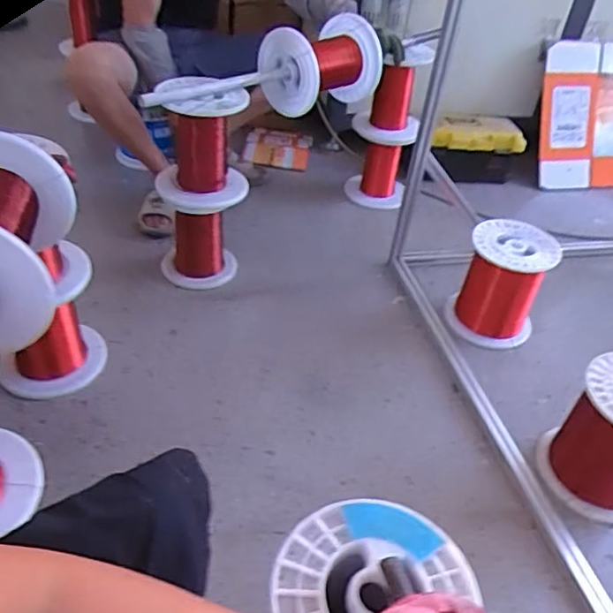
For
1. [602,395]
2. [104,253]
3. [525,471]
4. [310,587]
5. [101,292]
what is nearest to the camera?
[310,587]

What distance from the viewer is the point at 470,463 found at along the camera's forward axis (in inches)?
43.15

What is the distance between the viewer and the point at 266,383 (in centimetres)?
121.6

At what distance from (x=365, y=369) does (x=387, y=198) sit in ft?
2.351

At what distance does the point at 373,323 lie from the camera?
1.465 m

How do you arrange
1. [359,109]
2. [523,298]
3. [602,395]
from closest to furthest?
[602,395] → [523,298] → [359,109]

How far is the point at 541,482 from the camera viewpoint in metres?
1.096

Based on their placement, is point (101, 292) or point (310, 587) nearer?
point (310, 587)

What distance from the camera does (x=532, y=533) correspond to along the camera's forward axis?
1006 mm

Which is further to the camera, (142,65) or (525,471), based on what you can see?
(142,65)

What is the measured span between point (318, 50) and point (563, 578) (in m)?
1.307

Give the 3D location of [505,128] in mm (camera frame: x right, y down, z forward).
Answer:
(640, -572, 1862)

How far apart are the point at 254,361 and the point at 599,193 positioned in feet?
4.649

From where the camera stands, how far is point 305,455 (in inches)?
42.95

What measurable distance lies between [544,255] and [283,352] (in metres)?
0.610

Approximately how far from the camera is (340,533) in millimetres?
522

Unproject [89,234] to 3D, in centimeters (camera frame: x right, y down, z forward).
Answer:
(-60.6, -20.1, 162.0)

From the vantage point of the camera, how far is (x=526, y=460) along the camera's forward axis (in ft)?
3.793

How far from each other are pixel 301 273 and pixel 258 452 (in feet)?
1.917

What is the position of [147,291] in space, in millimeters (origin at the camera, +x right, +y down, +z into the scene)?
(-399, -39, 1449)

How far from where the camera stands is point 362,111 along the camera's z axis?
187.4 cm

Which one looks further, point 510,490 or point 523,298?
point 523,298

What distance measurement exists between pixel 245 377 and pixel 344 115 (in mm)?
1056
